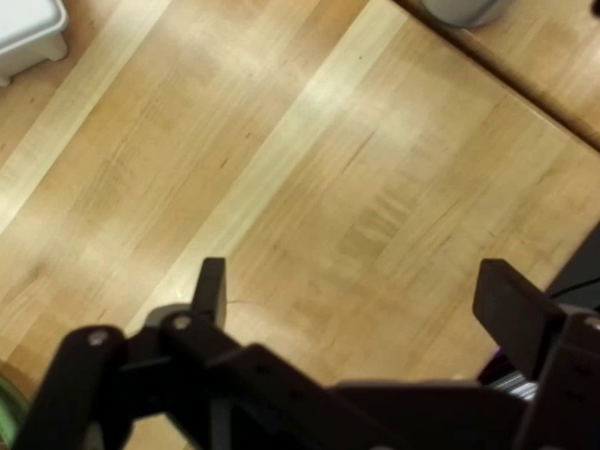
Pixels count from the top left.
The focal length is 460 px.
<question>What distance is the surface at (170,102) from the camera at?</question>
<answer>About 302 millimetres.</answer>
<question>Tell me the distance from the viewpoint to the surface at (480,239).</question>
<answer>About 309 millimetres.</answer>
<question>From the camera, how far is the surface at (102,210)?</question>
<answer>About 301 millimetres.</answer>
